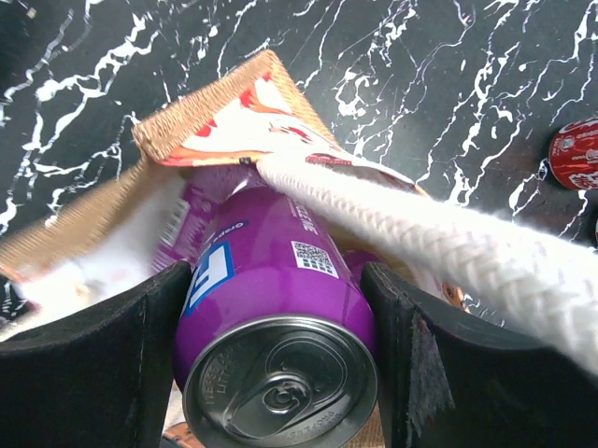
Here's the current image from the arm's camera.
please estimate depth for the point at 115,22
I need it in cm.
About 30.6cm.

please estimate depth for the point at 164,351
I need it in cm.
About 11.5cm.

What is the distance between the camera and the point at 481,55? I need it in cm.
About 34.0cm.

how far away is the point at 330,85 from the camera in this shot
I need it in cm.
About 32.7cm.

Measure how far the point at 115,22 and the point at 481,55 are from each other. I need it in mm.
About 327mm.

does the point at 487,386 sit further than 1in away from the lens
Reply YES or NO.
YES.

